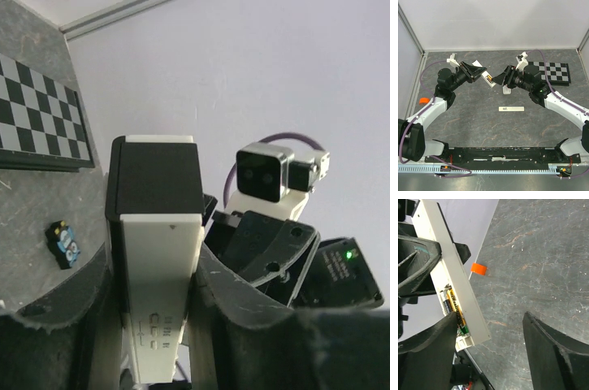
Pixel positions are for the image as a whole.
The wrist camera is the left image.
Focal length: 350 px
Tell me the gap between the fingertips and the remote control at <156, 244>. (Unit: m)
0.060m.
